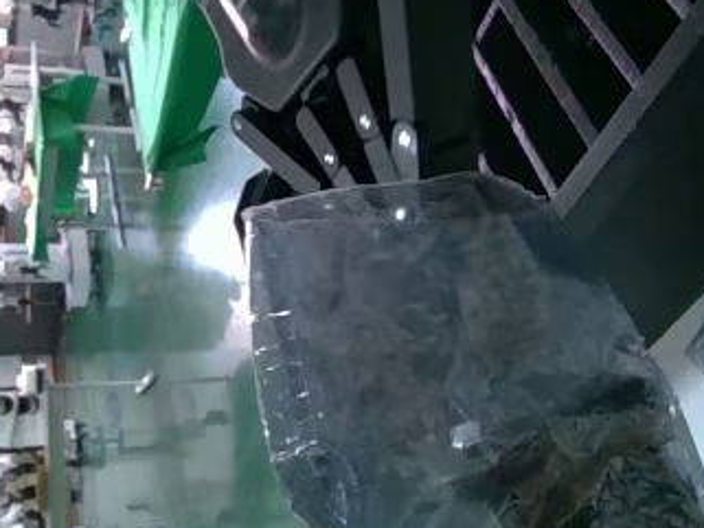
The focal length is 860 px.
From where the camera stands, is the surface at (97, 454) or the surface at (169, 450) closer?
surface at (169, 450)
The surface at (82, 125) is how far from the camera in m? Just the number.
5.59
the depth at the surface at (38, 165) in m? Just the number.
5.43
Checking: how far is the surface at (630, 198) from my camera right now in m? Just the number.
0.41
Give me the depth of the surface at (237, 399). [m] Just the number.
3.94
Say whether the surface at (14, 456) is located less than 4 m from the camera that shot this. (Y/N)
N
Based on this photo, what's the distance between the surface at (38, 165) and the surface at (97, 454) in m? Just the number.
2.91
